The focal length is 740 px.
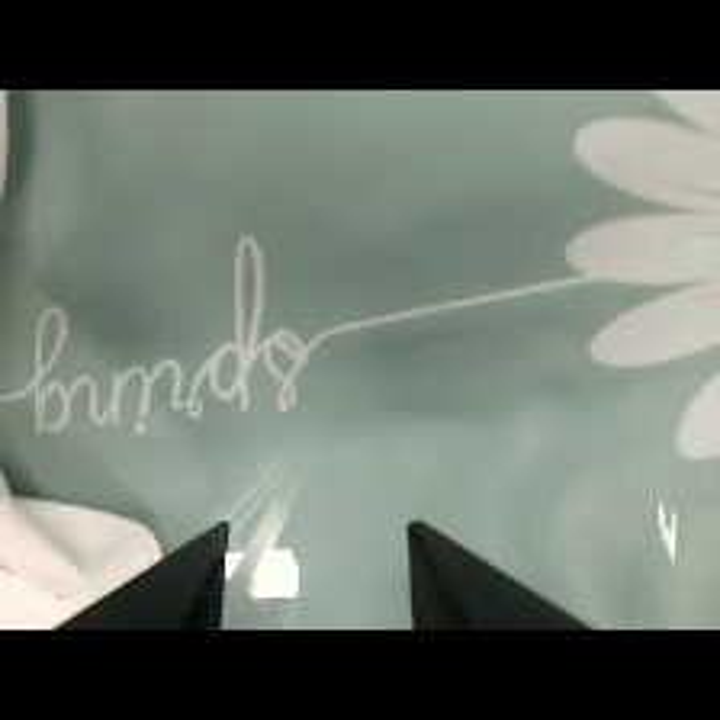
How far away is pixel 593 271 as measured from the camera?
0.165 metres

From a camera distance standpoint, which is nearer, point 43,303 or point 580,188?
point 580,188

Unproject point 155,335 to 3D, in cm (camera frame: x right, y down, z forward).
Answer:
(-4.5, -1.8, 21.1)

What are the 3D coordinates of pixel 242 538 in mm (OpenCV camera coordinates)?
(-22, 43, 229)

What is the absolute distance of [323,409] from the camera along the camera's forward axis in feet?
0.662

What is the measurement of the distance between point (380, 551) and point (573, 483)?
0.191ft

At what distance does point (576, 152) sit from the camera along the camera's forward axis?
0.512 ft

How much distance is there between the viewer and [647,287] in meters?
0.162

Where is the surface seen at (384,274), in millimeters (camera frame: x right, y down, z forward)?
(18, -31, 181)

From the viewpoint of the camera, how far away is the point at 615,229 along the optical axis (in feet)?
0.524

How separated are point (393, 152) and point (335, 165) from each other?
14mm

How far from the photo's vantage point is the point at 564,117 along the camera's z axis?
154 mm

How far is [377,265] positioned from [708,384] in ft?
0.261

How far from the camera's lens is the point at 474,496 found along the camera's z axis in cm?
19.6

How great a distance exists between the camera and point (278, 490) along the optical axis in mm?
217

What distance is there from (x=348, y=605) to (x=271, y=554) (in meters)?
0.028

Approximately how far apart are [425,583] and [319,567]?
0.054 metres

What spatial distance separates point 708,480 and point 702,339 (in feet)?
0.115

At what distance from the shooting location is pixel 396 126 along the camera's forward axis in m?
0.166
